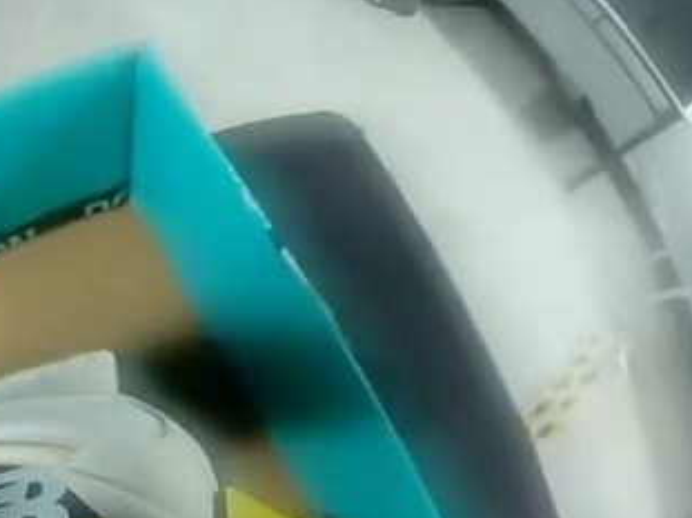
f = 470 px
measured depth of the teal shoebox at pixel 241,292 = 9.5 in
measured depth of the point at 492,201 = 69.0 in
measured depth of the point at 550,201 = 76.8 in
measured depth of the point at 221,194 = 8.3 in
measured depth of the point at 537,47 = 92.8 in
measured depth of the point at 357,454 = 8.2 in
